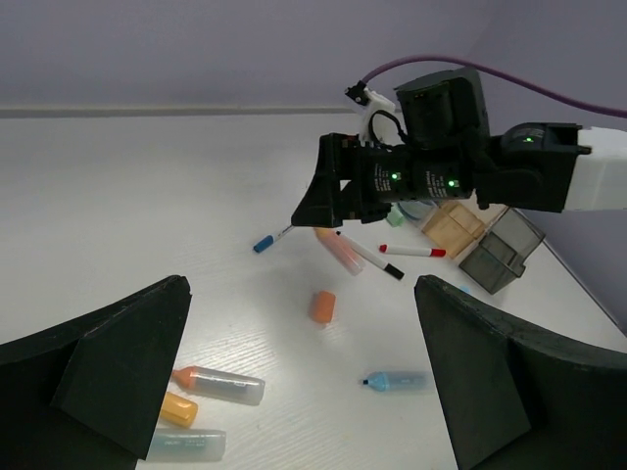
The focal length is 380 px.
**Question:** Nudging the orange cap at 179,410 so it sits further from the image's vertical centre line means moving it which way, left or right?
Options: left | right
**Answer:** left

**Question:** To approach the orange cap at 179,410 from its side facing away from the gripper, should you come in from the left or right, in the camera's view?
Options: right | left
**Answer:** left

